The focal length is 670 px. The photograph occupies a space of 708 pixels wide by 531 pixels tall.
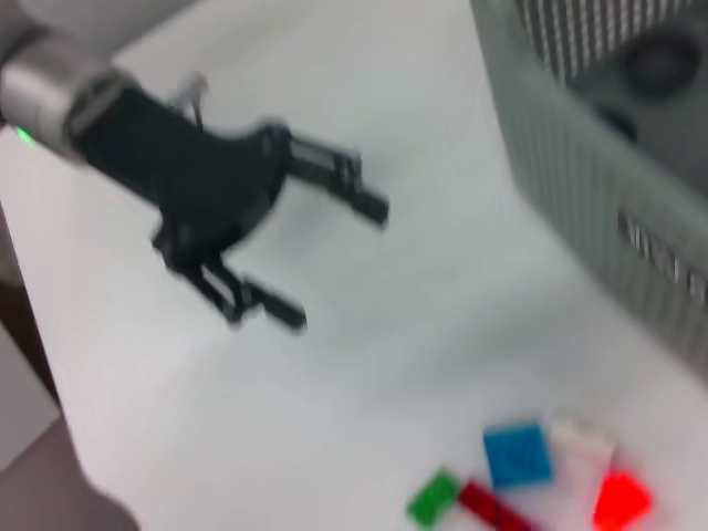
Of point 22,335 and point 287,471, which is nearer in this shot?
point 287,471

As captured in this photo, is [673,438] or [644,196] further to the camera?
[673,438]

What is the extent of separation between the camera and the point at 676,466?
0.335 meters

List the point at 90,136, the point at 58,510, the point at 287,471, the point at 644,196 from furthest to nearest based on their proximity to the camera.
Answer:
1. the point at 58,510
2. the point at 287,471
3. the point at 90,136
4. the point at 644,196

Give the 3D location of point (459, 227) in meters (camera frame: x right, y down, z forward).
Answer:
(0.065, -0.028, 0.439)

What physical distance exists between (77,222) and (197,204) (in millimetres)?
295

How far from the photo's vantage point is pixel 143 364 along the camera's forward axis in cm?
46.9

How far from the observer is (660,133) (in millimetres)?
425

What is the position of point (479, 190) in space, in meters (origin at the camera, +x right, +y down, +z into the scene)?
(0.079, -0.053, 0.448)

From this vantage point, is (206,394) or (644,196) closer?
(644,196)

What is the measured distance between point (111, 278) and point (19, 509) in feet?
1.195

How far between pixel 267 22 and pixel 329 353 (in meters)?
0.331

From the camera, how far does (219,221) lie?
0.991 feet

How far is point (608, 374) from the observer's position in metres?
0.366

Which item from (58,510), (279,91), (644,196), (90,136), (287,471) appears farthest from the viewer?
(58,510)

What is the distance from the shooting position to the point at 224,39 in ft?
1.997

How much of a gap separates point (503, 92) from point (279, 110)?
0.252 meters

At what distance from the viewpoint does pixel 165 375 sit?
45.8 cm

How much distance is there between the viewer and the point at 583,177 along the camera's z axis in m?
0.308

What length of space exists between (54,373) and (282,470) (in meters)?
0.204

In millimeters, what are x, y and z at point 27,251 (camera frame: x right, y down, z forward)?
(-275, -15, 558)

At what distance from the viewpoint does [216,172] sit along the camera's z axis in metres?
0.313

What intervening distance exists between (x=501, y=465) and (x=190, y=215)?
0.665 feet
